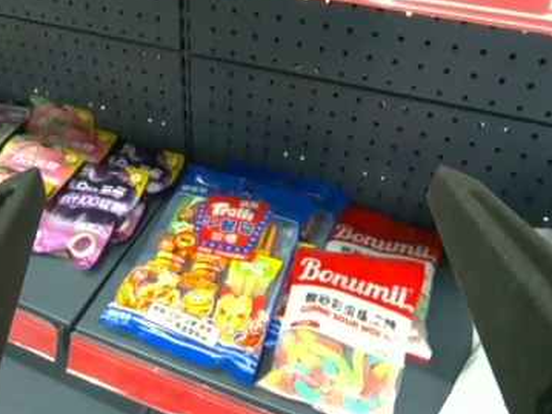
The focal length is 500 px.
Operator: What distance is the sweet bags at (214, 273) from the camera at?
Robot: 51.6 centimetres
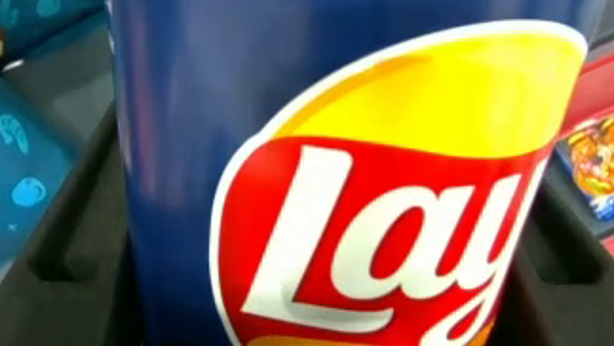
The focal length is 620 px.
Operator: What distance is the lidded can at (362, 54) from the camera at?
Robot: 5.1 centimetres
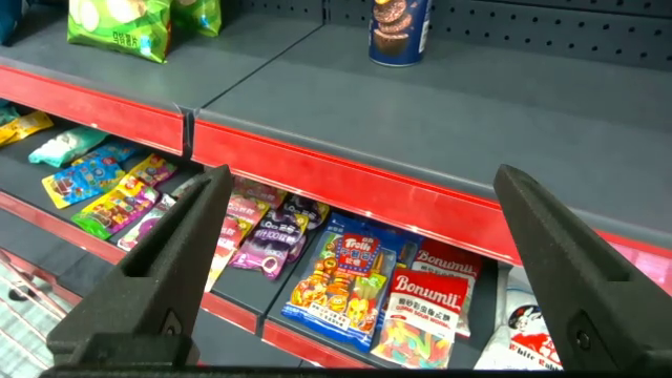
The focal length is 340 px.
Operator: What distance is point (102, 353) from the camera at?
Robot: 6.0 centimetres
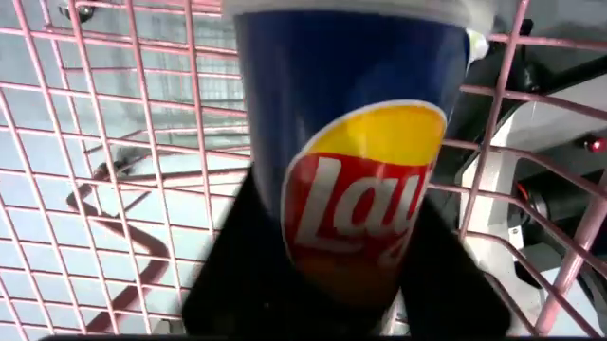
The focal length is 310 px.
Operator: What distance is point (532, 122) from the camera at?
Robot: 46.8 centimetres
